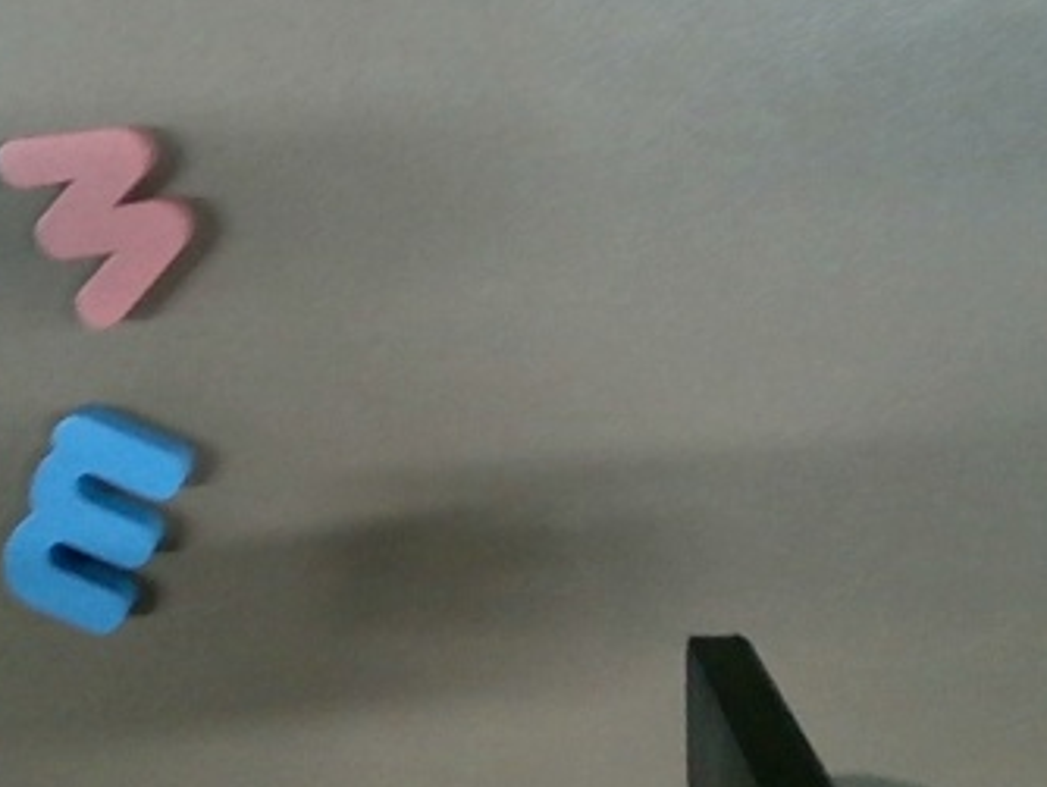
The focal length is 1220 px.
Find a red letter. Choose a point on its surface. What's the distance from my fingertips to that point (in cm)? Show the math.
Where the fingertips would meet: pixel (330, 656), depth ≈ 16.4 cm
Red letter: pixel (108, 224), depth ≈ 20.7 cm
Forward = object depth - fingertip depth = 20.7 - 16.4 = 4.3 cm
Right of the fingertips ≈ -4.1 cm
Down from the fingertips ≈ -5.8 cm
Total distance = √(forward² + right² + down²) = √(4.3² + (-4.1)² + (-5.8)²) = 8.3 cm
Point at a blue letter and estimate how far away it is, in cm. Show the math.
Position in the image: (89, 518)
Edge pixels: (56, 616), (135, 418)
Span in the image = √((135 - 56)² + (616 - 418)²) = 213 px
Real span ≈ 3.9 cm
Depth = focal length · real span / span in the image = 1220 · 3.9 / 213 = 22.3 cm
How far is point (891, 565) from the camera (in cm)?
21.9
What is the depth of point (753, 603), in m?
0.22
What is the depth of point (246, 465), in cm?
21.9
